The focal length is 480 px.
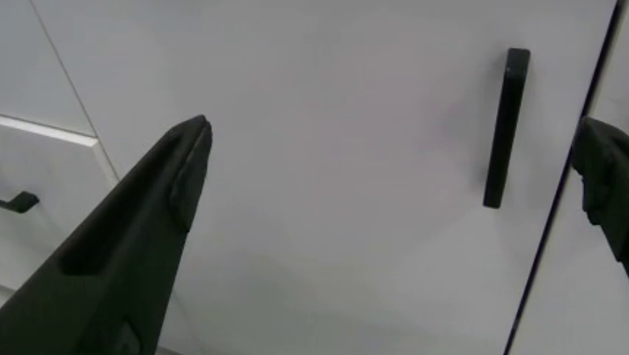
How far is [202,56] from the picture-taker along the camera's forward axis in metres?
0.336

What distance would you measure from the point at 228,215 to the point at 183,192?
1.158 feet

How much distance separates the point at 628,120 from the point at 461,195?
11.3 centimetres

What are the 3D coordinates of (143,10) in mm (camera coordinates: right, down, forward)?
(-116, -114, 330)

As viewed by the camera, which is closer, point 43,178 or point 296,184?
point 296,184

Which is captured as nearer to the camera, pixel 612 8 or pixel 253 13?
pixel 612 8

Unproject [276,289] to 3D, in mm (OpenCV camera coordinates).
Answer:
(-38, 114, 504)

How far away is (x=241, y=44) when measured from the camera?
313 millimetres

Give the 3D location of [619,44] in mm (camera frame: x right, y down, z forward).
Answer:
(147, -64, 212)

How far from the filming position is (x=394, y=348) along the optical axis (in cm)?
47.1

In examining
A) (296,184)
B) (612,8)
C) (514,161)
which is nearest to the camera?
(612,8)

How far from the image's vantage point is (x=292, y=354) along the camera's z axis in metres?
0.574

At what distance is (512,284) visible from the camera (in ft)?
1.136

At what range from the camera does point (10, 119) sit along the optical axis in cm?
50.7

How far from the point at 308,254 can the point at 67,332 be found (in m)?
0.376

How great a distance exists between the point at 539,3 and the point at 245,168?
25.7 cm

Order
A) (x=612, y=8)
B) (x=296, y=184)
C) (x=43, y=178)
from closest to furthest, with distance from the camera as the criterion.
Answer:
(x=612, y=8) → (x=296, y=184) → (x=43, y=178)

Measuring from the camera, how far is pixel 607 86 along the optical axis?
0.748 ft

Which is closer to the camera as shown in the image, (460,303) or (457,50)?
(457,50)

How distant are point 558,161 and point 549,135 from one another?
0.061 feet

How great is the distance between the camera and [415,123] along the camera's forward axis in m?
0.297

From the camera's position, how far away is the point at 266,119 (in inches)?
13.79

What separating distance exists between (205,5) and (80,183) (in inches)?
11.74
